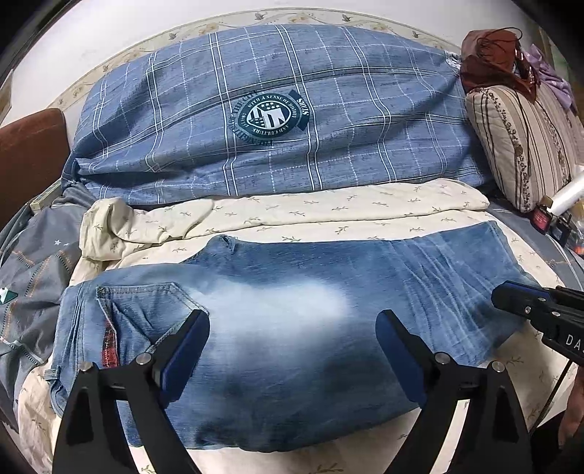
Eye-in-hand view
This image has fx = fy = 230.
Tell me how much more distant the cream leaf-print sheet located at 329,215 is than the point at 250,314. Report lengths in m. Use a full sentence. The offset in depth of the cream leaf-print sheet located at 329,215 relative to the point at 250,314 is 0.15 m.
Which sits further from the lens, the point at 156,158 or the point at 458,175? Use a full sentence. Of the point at 458,175 and the point at 156,158, the one sitting further away is the point at 458,175.
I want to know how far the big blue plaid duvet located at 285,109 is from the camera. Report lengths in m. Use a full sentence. From where the picture was taken, the big blue plaid duvet located at 285,109 is about 0.38 m away.
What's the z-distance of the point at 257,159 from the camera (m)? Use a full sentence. From the look of it, the point at 257,159 is 0.38 m from the camera.
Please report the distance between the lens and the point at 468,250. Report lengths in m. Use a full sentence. The picture puts the point at 468,250 at a depth of 0.22 m.
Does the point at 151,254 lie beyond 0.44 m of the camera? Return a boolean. False
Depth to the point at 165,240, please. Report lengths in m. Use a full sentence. The distance from the camera to the point at 165,240 is 0.34 m.
